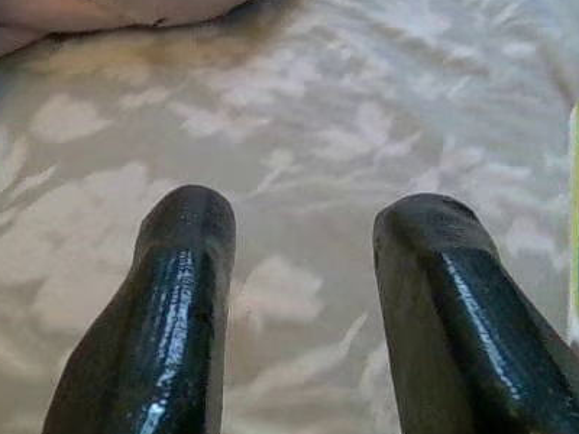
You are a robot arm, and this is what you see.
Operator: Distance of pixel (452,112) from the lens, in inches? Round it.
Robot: It's roughly 17 inches from the lens.
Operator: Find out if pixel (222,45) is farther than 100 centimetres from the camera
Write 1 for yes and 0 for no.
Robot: 0
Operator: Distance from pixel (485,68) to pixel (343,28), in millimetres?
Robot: That's roughly 121 millimetres.
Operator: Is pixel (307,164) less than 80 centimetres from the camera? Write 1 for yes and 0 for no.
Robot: 1
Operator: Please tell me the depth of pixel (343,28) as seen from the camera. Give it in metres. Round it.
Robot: Maybe 0.50 metres.
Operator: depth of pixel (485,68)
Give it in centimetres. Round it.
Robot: Its depth is about 47 centimetres.
